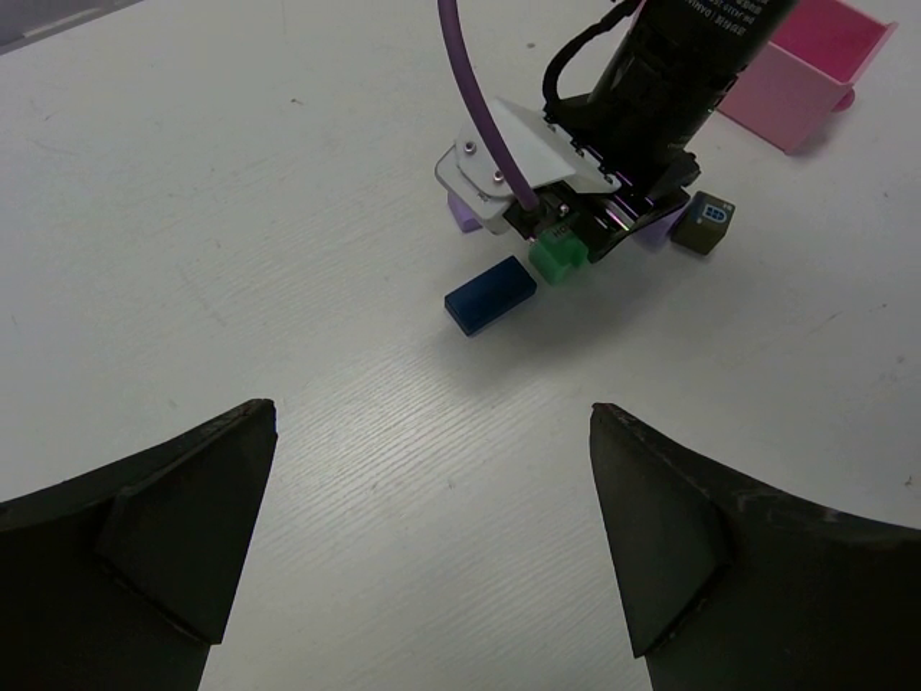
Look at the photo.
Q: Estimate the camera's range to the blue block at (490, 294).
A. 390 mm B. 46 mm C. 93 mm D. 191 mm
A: A. 390 mm
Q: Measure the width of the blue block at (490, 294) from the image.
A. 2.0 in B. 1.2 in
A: B. 1.2 in
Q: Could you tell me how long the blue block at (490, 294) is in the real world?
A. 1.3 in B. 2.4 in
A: B. 2.4 in
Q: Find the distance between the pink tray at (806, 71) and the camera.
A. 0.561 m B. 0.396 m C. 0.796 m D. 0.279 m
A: B. 0.396 m
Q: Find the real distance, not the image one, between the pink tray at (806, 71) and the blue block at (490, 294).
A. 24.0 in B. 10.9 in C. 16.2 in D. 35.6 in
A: B. 10.9 in
